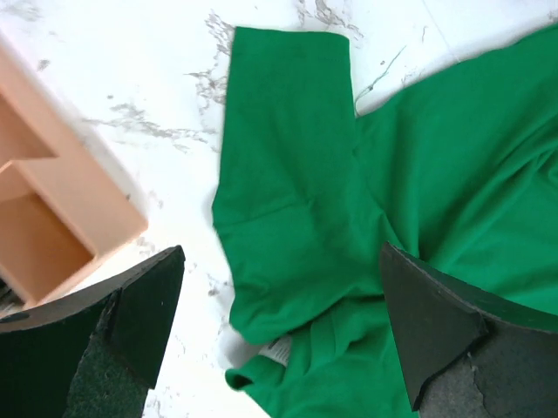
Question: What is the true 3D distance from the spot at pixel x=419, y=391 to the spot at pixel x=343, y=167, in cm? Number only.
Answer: 20.8

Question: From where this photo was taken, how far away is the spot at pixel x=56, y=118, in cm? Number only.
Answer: 29.0

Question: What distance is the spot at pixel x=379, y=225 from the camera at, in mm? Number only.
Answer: 304

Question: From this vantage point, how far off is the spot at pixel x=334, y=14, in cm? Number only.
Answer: 27.9

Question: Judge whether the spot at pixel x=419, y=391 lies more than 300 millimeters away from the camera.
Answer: no

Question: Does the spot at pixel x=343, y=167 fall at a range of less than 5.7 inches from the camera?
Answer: no

